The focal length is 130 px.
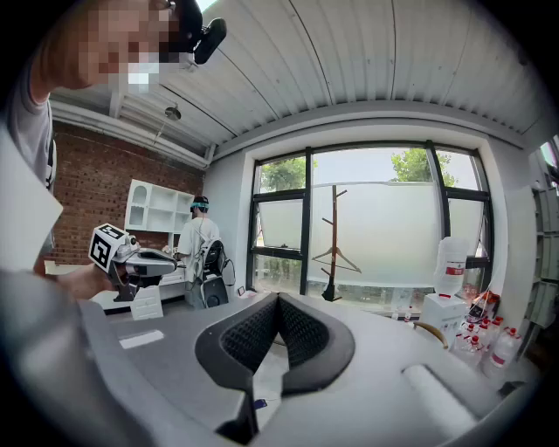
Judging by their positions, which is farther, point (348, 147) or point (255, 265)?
point (255, 265)

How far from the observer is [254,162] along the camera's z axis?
211.7 centimetres

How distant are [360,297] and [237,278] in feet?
5.579

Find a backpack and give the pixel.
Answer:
[212,255]

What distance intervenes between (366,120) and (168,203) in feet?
9.607

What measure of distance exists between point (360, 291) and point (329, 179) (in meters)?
1.492

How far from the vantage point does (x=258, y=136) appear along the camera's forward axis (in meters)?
1.678

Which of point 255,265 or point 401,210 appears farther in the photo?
point 255,265

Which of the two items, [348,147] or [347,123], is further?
[348,147]

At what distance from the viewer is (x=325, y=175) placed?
1.690 metres

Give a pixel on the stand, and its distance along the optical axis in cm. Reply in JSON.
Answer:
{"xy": [334, 236], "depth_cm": 95.7}

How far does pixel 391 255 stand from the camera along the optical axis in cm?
122.3

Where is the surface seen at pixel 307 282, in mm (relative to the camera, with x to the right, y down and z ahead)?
(352, 726, 1592)

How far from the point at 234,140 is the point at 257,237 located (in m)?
1.692

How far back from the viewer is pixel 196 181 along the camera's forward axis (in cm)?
228.1

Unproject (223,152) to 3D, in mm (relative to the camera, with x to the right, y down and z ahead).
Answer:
(-988, -1291, 2041)

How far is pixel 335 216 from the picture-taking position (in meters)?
0.963

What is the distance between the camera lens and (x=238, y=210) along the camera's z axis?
185.9 centimetres

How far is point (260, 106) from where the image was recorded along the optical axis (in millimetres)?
1317
